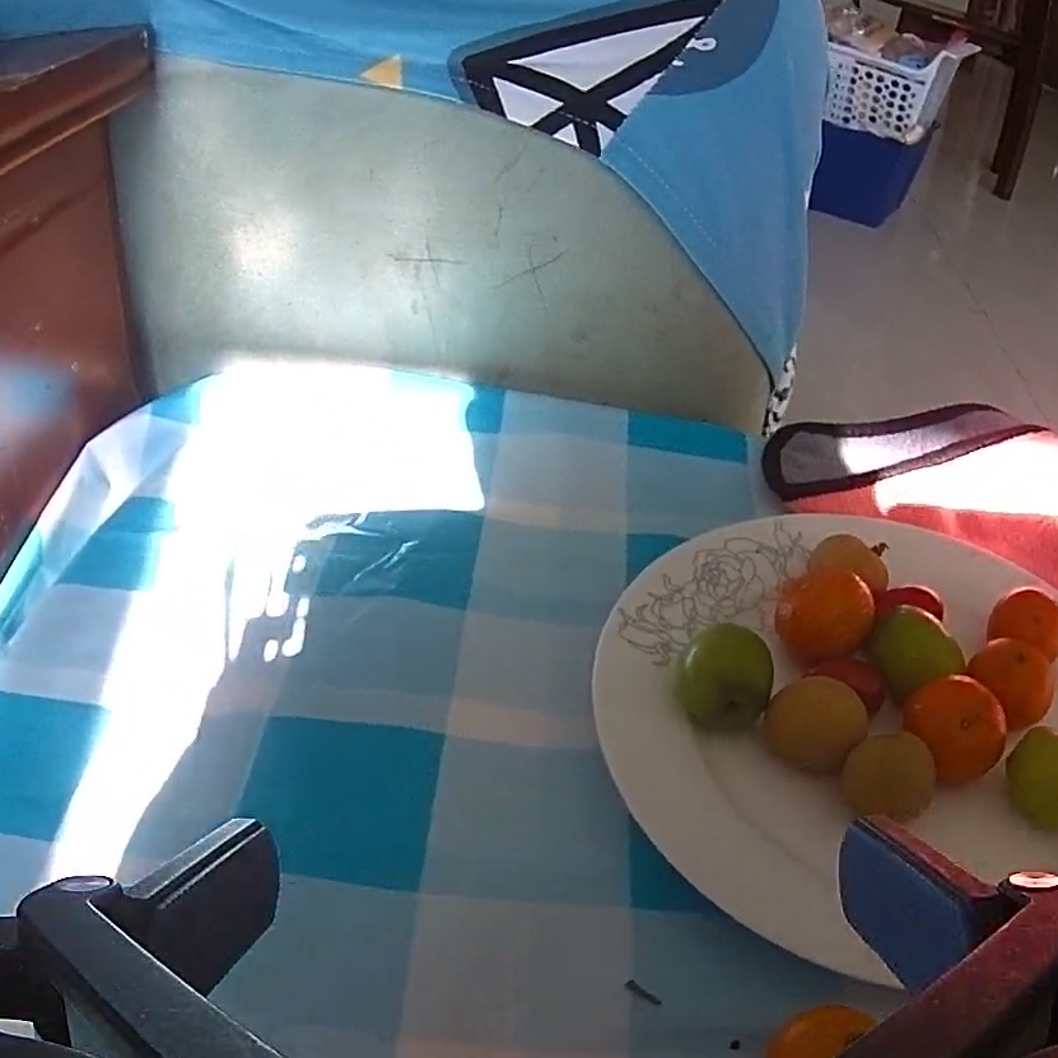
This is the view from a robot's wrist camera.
<question>is the green fruit at <726, 666> over 4.7 centimeters wide
Return a boolean.</question>
<answer>false</answer>
